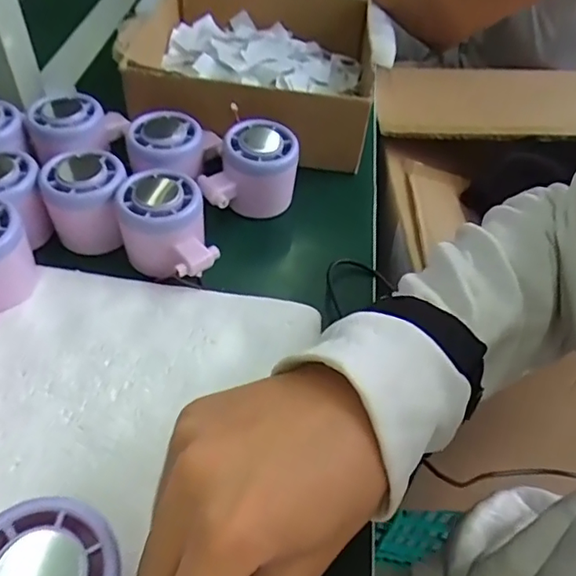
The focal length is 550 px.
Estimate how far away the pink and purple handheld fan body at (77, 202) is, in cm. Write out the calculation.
Edges: (83, 151), (83, 254)
Physical span ≈ 7.3 cm
Span in pixels = 254 − 151 = 103 px
Depth = focal length × physical span ÷ span in pixels = 550 × 7.3 ÷ 103 = 39.0 cm
